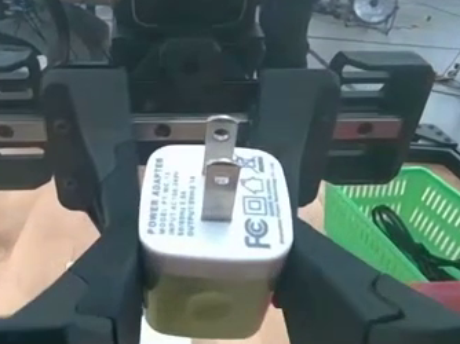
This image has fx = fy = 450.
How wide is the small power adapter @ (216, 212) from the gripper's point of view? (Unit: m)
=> 0.031 m
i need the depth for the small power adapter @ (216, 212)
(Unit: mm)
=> 91 mm
